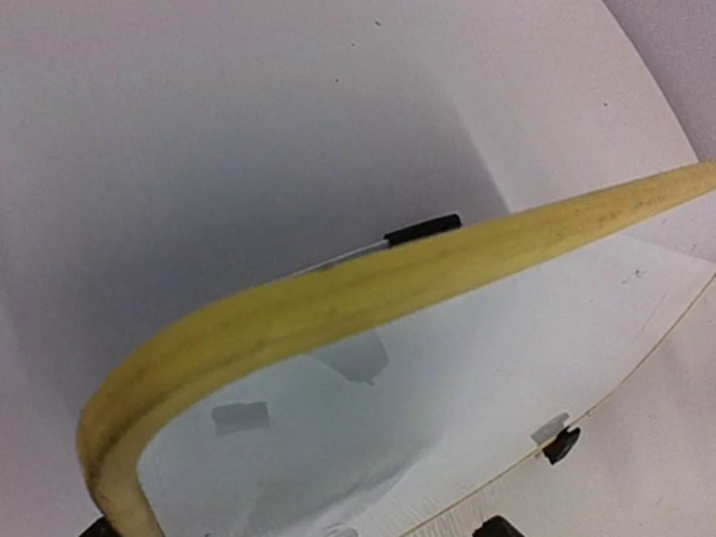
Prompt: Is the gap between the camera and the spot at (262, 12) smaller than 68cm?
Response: Yes.

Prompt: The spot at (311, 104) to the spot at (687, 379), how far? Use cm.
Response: Roughly 41.9cm.

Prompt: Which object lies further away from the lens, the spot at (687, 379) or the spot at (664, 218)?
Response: The spot at (687, 379).

